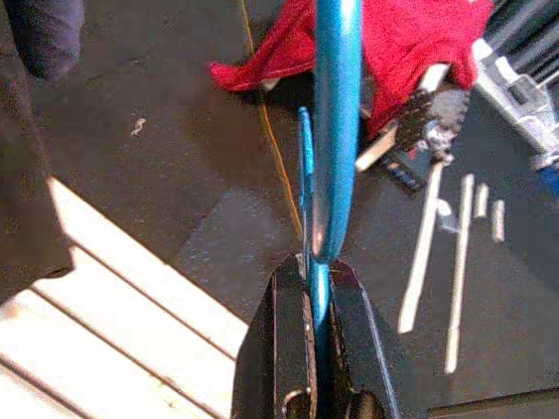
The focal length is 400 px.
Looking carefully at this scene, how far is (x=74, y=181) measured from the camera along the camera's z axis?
0.84 m

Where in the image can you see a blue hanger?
(338, 107)

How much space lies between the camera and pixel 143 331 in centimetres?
78.3

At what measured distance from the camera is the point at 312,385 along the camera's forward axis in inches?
2.53

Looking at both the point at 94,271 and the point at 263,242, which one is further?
the point at 263,242

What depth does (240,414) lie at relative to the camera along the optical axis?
0.222 feet

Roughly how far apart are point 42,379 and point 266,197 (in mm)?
644

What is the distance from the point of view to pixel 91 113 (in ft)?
3.03

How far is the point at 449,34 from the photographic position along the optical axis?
1.02 metres

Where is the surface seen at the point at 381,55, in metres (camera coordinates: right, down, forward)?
(0.254, -0.385, 1.016)

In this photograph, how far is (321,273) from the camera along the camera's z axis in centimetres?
8.2

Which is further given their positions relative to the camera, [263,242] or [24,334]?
[263,242]

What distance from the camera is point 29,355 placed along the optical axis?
0.67 m

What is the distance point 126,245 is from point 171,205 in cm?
14.5

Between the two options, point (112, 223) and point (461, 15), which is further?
point (461, 15)

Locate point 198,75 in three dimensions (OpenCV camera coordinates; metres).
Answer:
(-0.234, -0.382, 1.161)

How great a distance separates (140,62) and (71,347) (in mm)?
726

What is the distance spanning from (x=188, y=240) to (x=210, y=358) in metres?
0.26
